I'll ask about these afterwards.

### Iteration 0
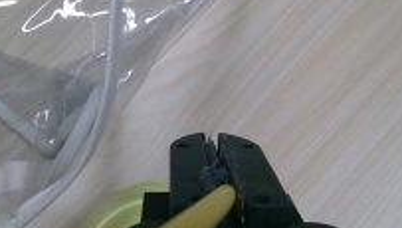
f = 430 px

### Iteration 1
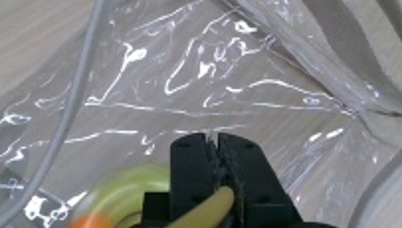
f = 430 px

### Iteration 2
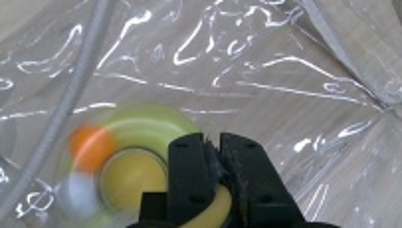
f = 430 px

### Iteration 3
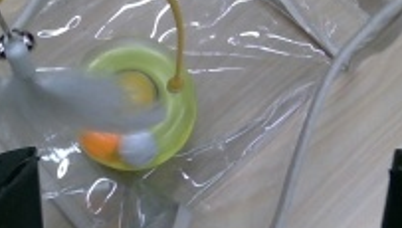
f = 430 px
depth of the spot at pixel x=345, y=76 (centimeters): 36.3
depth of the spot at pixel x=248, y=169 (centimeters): 32.6
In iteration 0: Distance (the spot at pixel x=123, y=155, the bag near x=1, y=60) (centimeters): 13.0
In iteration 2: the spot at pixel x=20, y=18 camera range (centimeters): 28.8
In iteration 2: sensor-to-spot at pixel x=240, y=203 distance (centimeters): 8.7
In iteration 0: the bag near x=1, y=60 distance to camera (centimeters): 34.0
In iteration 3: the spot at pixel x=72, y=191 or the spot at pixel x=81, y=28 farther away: spot at pixel x=81, y=28
